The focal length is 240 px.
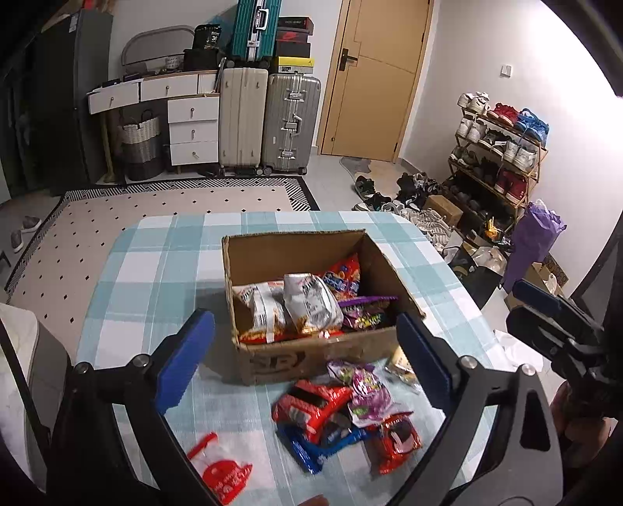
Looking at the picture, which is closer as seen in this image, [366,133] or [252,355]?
[252,355]

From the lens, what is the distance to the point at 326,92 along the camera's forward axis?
2296 millimetres

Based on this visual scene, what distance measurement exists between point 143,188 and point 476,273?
2.438 meters

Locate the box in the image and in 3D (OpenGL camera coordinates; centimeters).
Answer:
[311, 358], at (0.6, -12.4, -24.9)

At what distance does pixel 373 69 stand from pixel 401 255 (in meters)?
2.726

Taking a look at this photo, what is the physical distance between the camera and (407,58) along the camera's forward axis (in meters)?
2.106

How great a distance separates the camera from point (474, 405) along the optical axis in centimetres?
4.7

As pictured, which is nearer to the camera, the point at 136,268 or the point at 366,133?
the point at 136,268

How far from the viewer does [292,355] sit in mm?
232

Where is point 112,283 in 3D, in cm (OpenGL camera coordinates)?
(-38.4, -7.2, -35.8)

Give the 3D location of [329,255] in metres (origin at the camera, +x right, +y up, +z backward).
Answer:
(0.039, -0.013, -0.399)

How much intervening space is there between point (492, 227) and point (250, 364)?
1.703 meters

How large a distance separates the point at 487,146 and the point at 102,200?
3154 mm

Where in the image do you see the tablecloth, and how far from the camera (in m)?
[155,269], 0.411 m

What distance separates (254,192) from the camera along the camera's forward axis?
179.8cm

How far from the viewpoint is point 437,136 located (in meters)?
2.385

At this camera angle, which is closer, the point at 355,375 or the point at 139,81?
the point at 355,375

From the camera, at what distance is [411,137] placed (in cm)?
290.1

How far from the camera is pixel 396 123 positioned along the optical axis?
9.106ft
